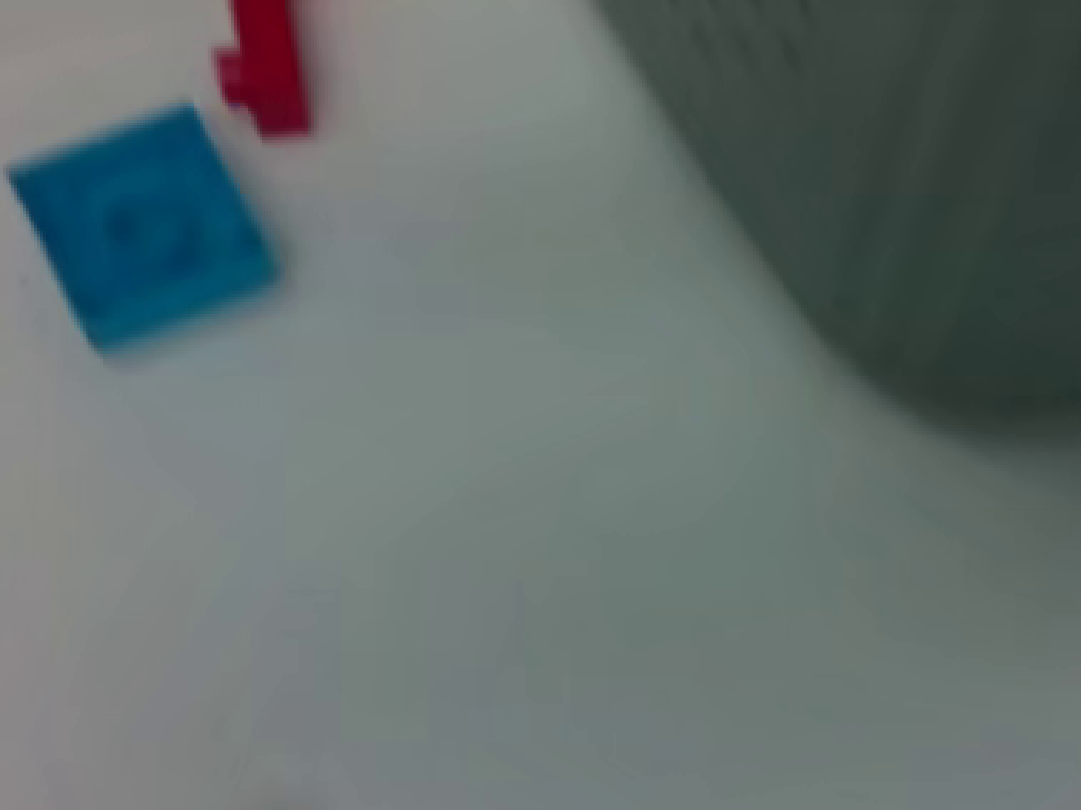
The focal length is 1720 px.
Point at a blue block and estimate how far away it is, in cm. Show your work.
Pixel: (152, 241)
Edge pixels: (103, 137), (187, 315)
Size in pixels = sqrt((187 - 103)**2 + (315 - 137)**2) = 197 px
Actual size ~ 3.4 cm
Depth = focal length * actual size / size in pixels = 1720 * 3.4 / 197 = 29.7 cm
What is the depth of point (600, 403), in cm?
28.3
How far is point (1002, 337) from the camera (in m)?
0.252
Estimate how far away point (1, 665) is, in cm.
26.0
